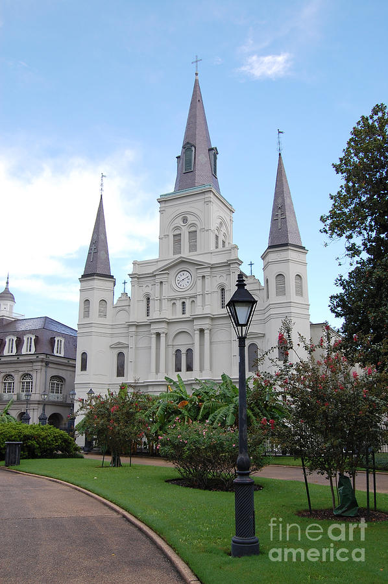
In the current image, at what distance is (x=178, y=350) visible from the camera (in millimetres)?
44094

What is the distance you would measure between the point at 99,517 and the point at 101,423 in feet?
35.1

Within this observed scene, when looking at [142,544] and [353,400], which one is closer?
[142,544]

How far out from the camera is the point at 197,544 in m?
8.22

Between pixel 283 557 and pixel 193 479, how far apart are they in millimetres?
8467

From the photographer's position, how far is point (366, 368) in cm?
1115

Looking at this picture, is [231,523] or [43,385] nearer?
[231,523]

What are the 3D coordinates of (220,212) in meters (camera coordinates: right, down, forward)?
(2.48, -7.50, 48.34)

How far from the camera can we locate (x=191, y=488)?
15219 millimetres

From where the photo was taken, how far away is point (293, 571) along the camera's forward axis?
6871mm

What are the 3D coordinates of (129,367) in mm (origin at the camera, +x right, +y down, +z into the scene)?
(-5649, 6614, 44844)

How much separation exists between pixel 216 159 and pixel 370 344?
42023mm

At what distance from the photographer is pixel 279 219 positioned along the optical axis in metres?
41.9

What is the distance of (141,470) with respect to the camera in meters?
20.6

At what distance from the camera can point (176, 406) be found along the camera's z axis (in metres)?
23.7

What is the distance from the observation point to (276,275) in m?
40.1

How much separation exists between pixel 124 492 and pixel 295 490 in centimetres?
497

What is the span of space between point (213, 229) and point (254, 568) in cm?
3992

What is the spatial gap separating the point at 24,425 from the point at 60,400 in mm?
25999

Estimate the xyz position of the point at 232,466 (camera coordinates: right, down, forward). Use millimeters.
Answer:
(1133, 5134, 15047)

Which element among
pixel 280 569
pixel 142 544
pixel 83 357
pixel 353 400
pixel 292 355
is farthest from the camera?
pixel 83 357

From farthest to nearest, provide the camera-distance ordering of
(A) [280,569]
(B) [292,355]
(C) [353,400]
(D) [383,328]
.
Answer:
(B) [292,355] → (D) [383,328] → (C) [353,400] → (A) [280,569]

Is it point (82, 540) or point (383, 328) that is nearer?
point (82, 540)
